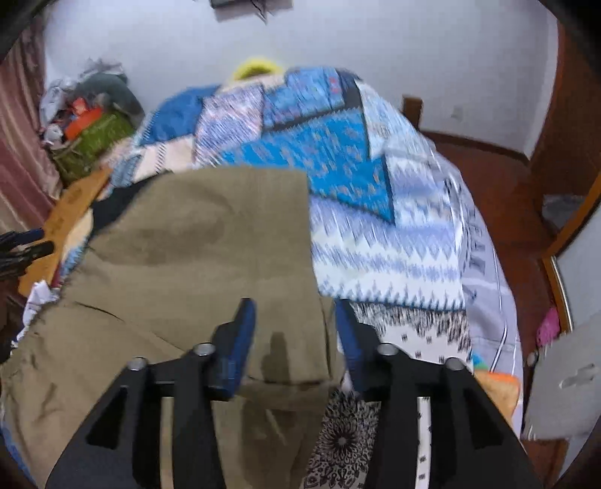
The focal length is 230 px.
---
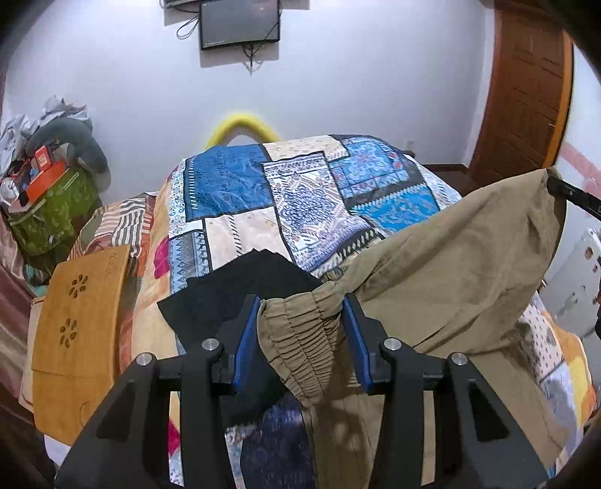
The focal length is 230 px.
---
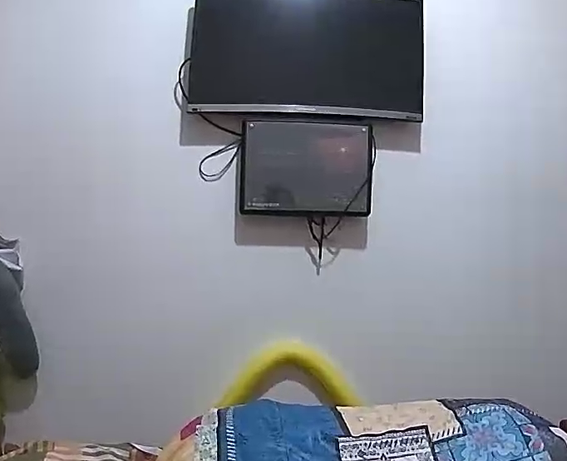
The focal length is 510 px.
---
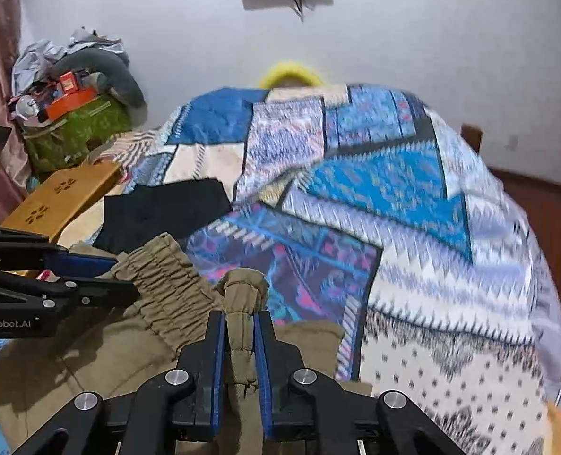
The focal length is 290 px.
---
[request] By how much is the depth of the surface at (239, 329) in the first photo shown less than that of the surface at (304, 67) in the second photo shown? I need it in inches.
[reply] 36.1 inches
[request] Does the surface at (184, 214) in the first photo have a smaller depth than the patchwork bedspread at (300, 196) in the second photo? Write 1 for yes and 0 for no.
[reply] 1
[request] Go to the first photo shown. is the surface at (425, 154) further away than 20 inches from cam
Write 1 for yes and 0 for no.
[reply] 0
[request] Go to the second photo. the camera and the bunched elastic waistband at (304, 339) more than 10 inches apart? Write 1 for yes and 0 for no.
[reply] 0
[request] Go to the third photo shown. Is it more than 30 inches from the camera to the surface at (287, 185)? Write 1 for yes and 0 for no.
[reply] 1
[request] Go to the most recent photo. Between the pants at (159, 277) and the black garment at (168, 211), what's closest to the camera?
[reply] the pants
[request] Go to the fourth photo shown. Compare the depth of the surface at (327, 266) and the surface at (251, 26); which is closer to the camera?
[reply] the surface at (327, 266)
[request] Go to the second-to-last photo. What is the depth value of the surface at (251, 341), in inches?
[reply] 62.7 inches
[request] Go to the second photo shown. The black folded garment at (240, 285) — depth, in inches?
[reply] 15.4 inches
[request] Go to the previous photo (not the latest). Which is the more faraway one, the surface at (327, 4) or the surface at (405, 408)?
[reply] the surface at (327, 4)
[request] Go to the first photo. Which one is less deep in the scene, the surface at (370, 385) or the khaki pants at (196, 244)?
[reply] the surface at (370, 385)
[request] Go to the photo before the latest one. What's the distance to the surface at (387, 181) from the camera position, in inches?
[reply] 63.6 inches
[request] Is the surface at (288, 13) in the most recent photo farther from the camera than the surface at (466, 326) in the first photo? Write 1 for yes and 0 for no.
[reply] 1
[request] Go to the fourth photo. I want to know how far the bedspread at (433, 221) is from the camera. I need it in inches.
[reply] 13.8 inches
